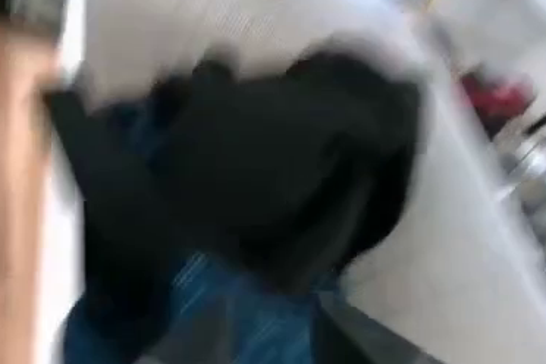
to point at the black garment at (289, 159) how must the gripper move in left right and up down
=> right: 2.4 cm, up: 0.8 cm
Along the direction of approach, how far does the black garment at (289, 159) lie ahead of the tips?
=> about 13.5 cm
